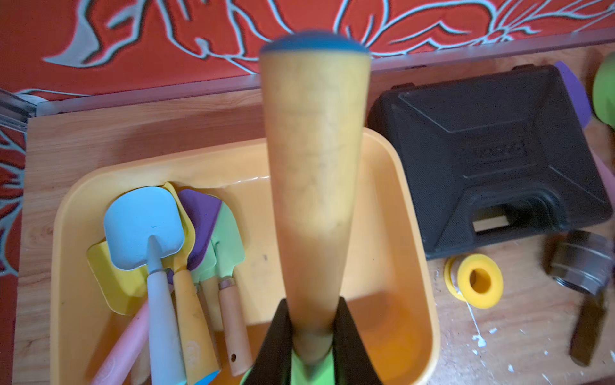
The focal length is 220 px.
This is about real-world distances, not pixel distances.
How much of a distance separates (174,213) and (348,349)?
0.252m

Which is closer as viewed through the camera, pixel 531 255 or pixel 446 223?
pixel 446 223

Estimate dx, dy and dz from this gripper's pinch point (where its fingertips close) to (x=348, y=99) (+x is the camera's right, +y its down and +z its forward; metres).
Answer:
(0.007, -0.066, -0.053)

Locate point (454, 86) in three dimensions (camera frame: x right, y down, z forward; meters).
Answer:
(0.169, -0.110, 0.254)

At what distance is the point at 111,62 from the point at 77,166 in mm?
139

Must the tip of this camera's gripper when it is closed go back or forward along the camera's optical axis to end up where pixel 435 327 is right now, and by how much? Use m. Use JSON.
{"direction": "forward", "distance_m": 0.108}

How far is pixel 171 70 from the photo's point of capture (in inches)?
11.59

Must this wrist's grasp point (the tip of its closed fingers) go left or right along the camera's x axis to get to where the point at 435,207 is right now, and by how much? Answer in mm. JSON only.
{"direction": "right", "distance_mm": 131}

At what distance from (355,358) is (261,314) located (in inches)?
9.21

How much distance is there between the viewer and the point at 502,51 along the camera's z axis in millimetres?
359

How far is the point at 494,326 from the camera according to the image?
27.2 cm

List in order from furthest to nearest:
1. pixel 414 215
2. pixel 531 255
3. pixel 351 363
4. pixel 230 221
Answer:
pixel 531 255 → pixel 230 221 → pixel 414 215 → pixel 351 363

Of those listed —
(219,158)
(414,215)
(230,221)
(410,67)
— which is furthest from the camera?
(410,67)

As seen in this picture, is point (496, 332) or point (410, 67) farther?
point (410, 67)

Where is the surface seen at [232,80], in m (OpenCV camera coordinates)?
(-0.118, -0.149, 0.324)

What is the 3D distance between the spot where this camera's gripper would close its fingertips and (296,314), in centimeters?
3.4

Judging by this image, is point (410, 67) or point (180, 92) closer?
point (180, 92)

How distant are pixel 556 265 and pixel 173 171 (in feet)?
1.563

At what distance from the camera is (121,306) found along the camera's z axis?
23.3cm

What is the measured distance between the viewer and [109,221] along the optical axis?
23.6 cm

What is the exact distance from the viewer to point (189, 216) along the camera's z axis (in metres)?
0.261

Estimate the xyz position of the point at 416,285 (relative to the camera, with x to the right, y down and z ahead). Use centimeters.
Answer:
(10.7, 9.4, 21.9)

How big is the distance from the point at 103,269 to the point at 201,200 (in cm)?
11.6

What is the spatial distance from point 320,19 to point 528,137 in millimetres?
277

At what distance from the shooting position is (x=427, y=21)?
302mm

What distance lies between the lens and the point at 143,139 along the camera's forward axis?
29.9 cm

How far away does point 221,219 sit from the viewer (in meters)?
0.264
